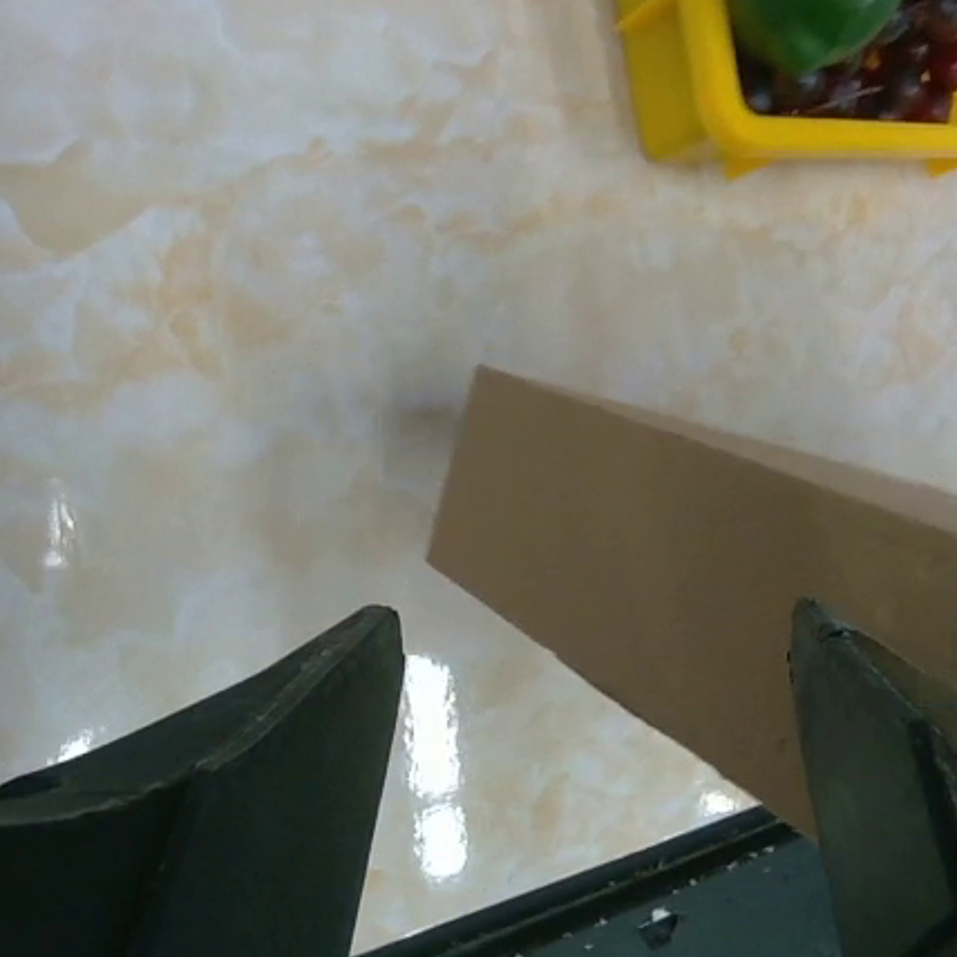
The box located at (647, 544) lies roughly 50 mm from the fingertips.
